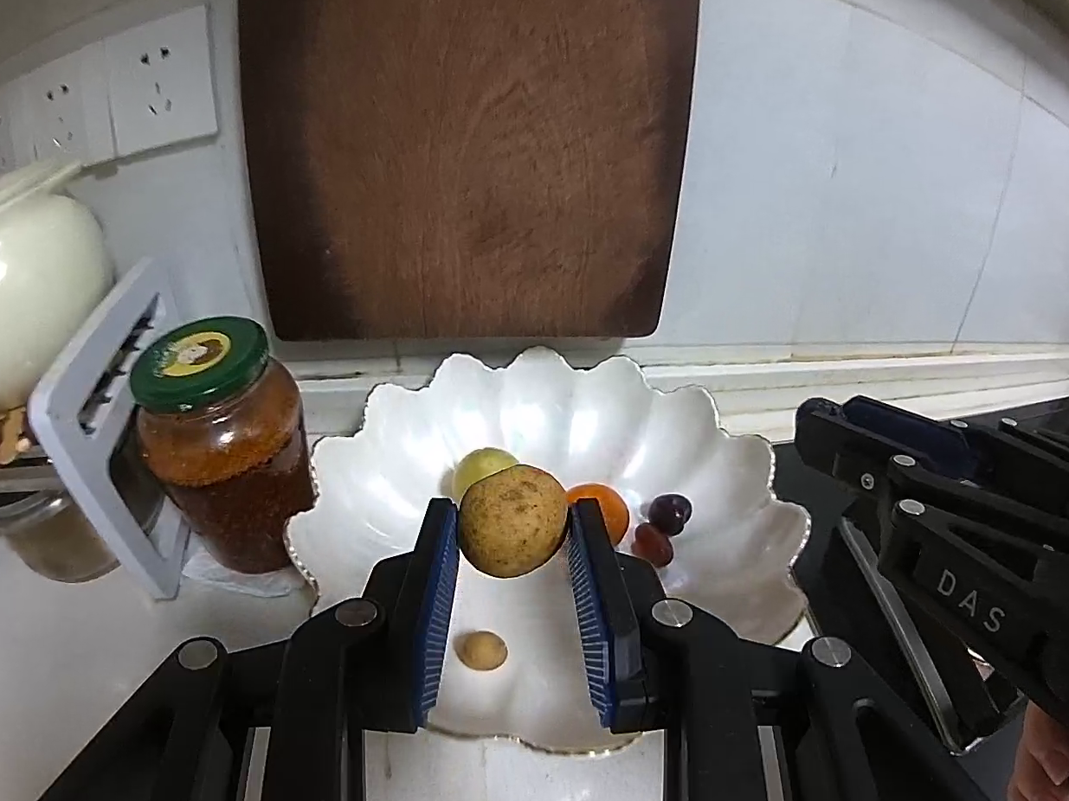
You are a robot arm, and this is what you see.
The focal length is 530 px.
Say the green-lidded jar located at (222,436) is blown rightward. Does it drift toward the edge or the middle of the image? -> the middle
Suppose a camera move to centre the green-lidded jar located at (222,436) is too large. Which side of centre will the green-lidded jar located at (222,436) end up on, right or left? -> right
If a function returns true when its first argument is nearer the camera, does `check(the small tan round fruit located at (516,509), the green-lidded jar located at (222,436))` return true? -> yes
